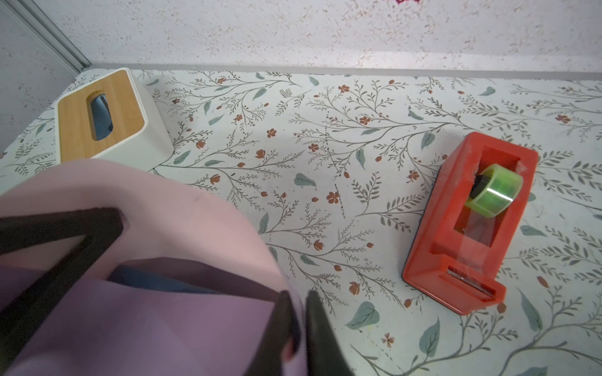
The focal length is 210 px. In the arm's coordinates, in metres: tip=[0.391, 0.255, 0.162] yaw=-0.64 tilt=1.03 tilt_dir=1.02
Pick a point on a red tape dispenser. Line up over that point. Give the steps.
Red tape dispenser: at (479, 196)
Going straight down, the gripper lands at: (320, 315)
Gap right in the image ≈ 0.148 m
Gap up in the image ≈ 0.083 m
Image right, in the arm's axes = (cos(yaw), sin(yaw)) = (cos(-0.64), sin(-0.64)) = (0.802, -0.597)
Image up, in the arm's axes = (-sin(yaw), cos(yaw)) = (0.597, 0.802)
Move = gap right × image right + gap up × image up = 0.148 × (0.802, -0.597) + 0.083 × (0.597, 0.802) = (0.168, -0.022) m
Goal = tip + move = (0.391, 0.255) + (0.168, -0.022) = (0.559, 0.233) m
Distance to move = √(0.168² + (-0.022)²) = 0.169 m
Lined up before the move (within 0.02 m)? 0.169 ≥ 0.02, so no
